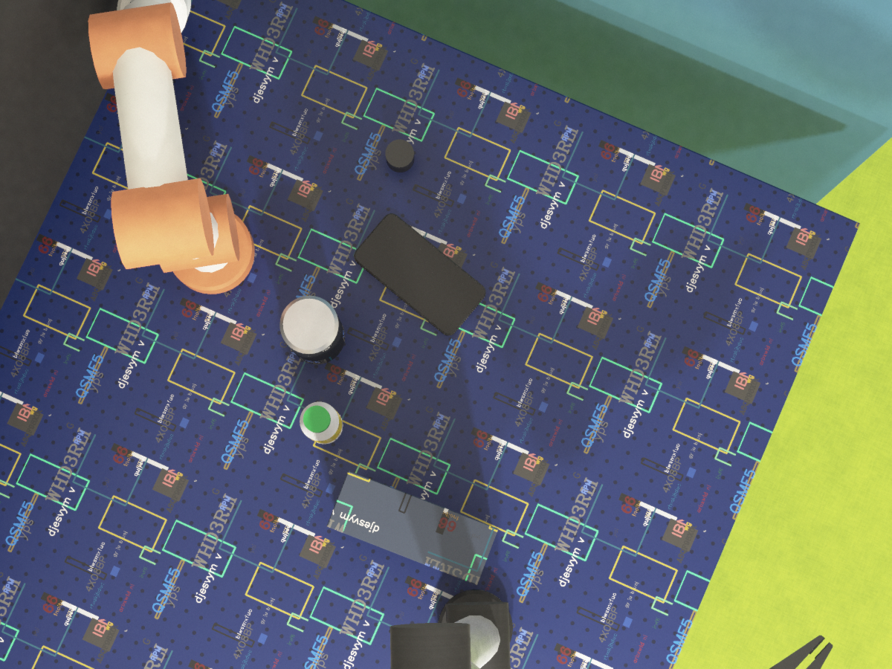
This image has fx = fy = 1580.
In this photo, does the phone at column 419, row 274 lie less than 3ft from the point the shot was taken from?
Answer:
no
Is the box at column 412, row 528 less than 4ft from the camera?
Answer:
no
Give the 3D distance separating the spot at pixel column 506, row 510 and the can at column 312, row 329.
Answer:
1.1ft
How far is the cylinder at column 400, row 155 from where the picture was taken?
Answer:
6.2ft
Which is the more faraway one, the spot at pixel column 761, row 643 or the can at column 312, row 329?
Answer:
the spot at pixel column 761, row 643
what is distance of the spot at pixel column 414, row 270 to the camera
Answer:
6.2ft
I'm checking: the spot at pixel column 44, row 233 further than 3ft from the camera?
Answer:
yes
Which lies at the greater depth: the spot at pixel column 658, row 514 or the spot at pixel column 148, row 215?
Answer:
the spot at pixel column 658, row 514
